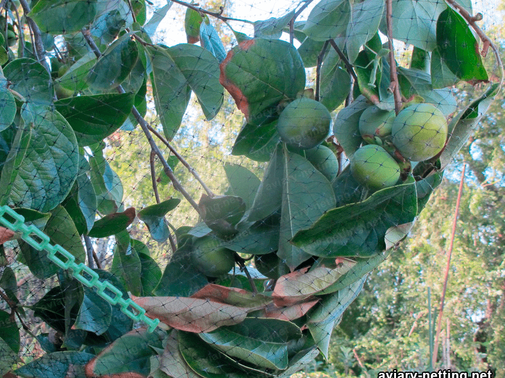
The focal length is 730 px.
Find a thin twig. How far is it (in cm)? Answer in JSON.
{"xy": [448, 267], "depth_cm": 252.2}
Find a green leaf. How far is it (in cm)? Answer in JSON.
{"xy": [359, 224], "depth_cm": 79.3}
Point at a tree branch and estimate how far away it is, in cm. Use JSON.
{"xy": [147, 133], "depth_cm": 96.8}
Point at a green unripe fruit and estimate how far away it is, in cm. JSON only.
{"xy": [420, 132], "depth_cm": 77.5}
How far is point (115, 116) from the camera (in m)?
0.859
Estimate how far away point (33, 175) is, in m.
0.789
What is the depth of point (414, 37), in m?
0.899
